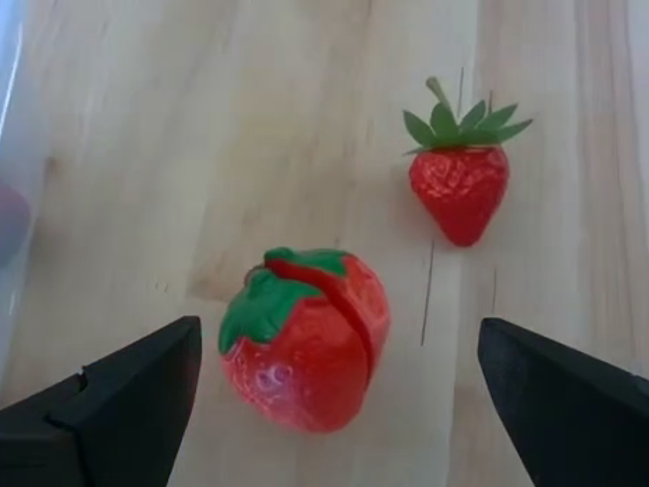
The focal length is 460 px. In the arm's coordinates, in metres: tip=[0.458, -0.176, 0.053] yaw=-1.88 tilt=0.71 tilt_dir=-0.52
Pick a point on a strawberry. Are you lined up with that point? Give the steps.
Strawberry: at (307, 316)
Going straight down, the gripper lands at: (343, 338)
Offset right in the image: about -0.009 m
Offset up in the image: about 0.003 m
Image right, in the arm's axes = (cos(yaw), sin(yaw)) = (cos(-1.88), sin(-1.88)) = (-0.304, -0.953)
Image up, in the arm's axes = (-sin(yaw), cos(yaw)) = (0.953, -0.304)
Move = offset right * image right + offset up * image up = -0.009 * (-0.304, -0.953) + 0.003 * (0.953, -0.304) = (0.006, 0.008) m
New position = tip + move = (0.458, -0.176) + (0.006, 0.008) = (0.464, -0.168) m
Distance to move = sqrt(0.006^2 + 0.008^2) = 0.010 m
Lined up (within 0.02 m)? 0.010 < 0.02, so yes
